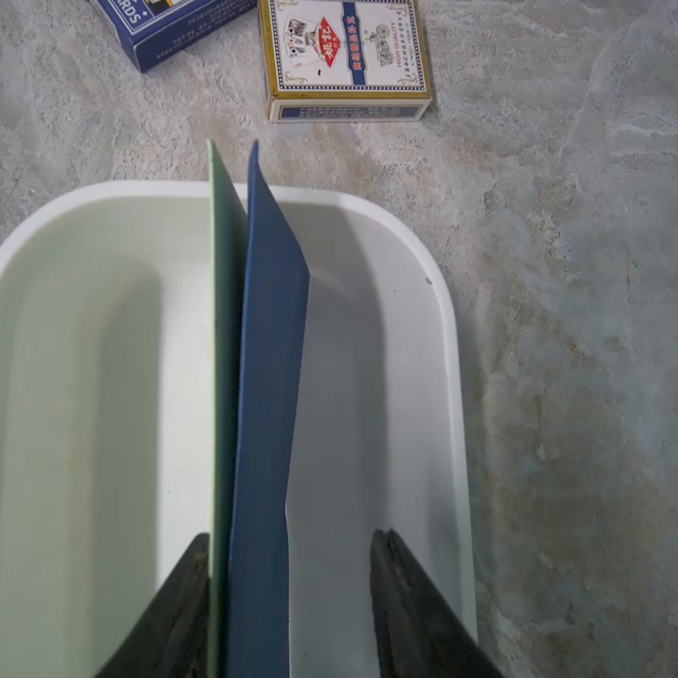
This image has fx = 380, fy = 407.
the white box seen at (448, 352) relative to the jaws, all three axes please right by 6.0 centimetres, up by 1.7 centimetres, forward by 6.6 centimetres
